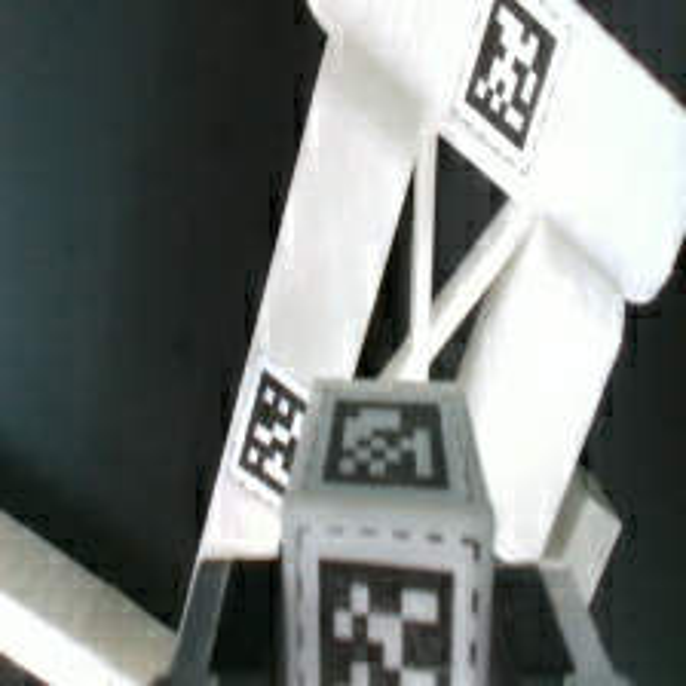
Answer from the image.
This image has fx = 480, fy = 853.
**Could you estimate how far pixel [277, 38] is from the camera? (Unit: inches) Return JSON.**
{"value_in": 9.0}

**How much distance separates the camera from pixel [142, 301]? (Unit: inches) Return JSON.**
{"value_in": 9.8}

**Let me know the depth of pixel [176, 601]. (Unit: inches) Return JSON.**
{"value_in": 11.0}

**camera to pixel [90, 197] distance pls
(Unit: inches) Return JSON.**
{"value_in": 9.4}

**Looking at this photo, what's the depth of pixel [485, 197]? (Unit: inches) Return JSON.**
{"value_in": 9.4}

